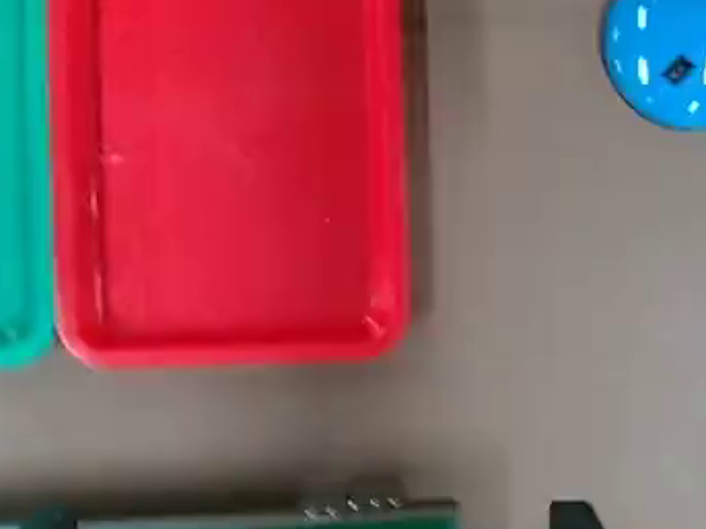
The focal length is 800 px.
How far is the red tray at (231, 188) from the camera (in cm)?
59.5
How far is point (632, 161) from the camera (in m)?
0.636
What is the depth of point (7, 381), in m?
0.620
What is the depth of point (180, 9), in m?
0.621
